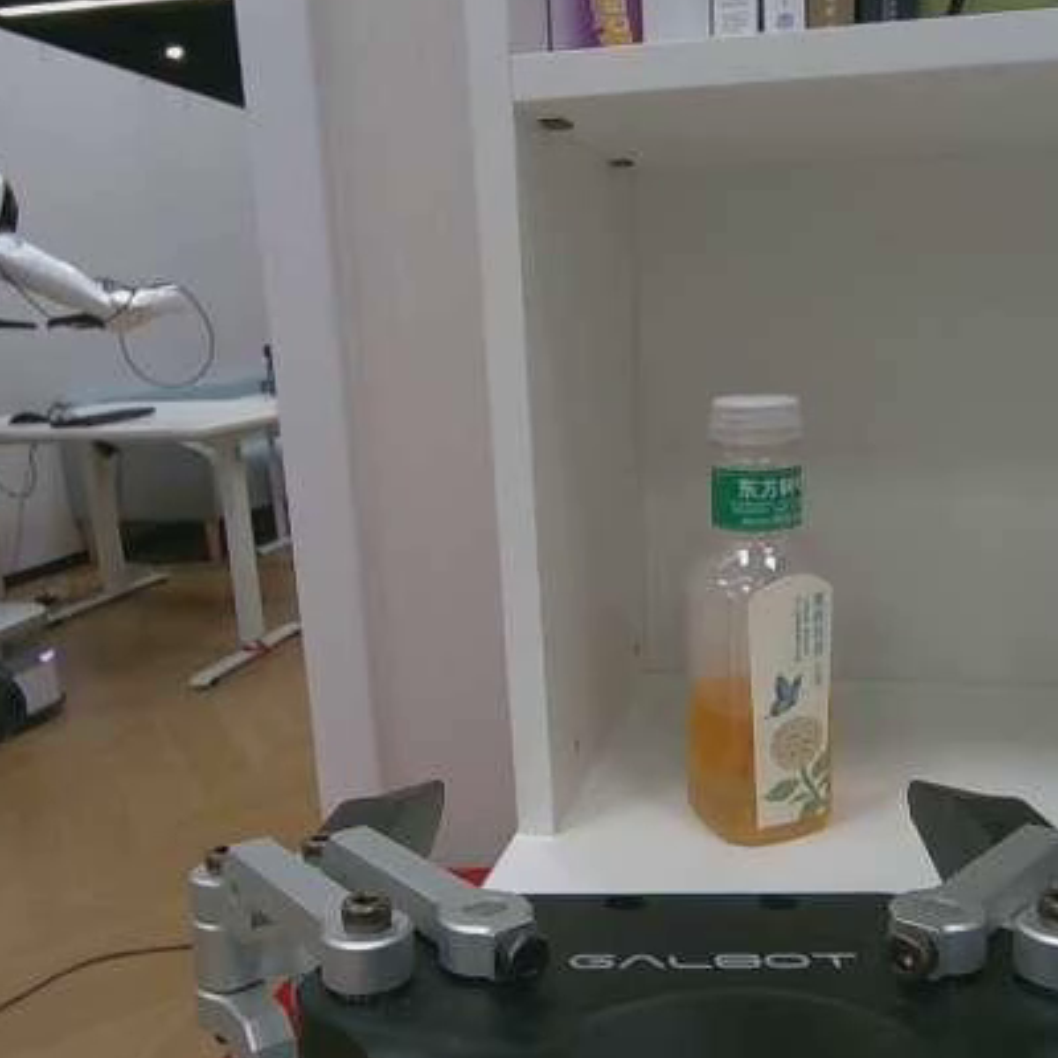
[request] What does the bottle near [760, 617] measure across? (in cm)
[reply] 6.4 cm
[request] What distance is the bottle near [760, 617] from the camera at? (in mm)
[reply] 451 mm
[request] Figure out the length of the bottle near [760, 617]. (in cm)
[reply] 20.1 cm
